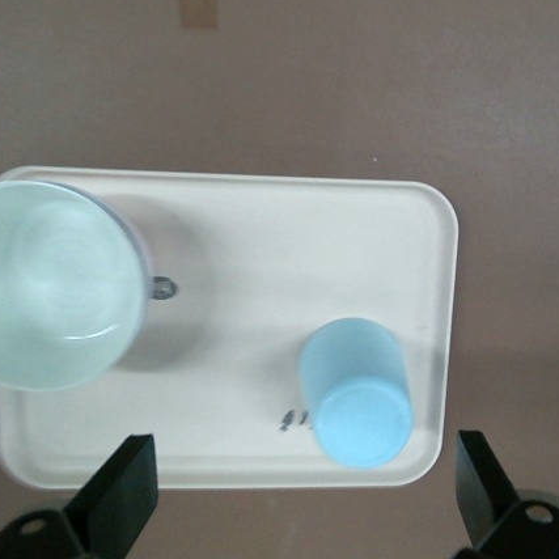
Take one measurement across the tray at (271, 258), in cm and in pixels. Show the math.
Actual size ~ 22.1 cm
Opposite edges: (218, 487), (230, 176)
Size in the image = sqrt((230 - 218)**2 + (487 - 176)**2) = 311 px
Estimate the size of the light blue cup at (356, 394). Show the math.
Actual size ~ 9.6 cm
Opposite edges: (342, 320), (371, 466)
Size in the image = sqrt((371 - 342)**2 + (466 - 320)**2) = 149 px
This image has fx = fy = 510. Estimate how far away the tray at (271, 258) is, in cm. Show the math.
Depth = focal length * actual size / size in the image = 510 * 22.1 / 311 = 36.2 cm
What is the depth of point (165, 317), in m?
0.34
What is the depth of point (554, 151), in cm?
34.8
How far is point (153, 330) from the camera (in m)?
0.34
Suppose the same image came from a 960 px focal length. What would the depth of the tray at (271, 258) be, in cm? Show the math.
Depth = focal length * actual size / size in the image = 960 * 22.1 / 311 = 68.2 cm
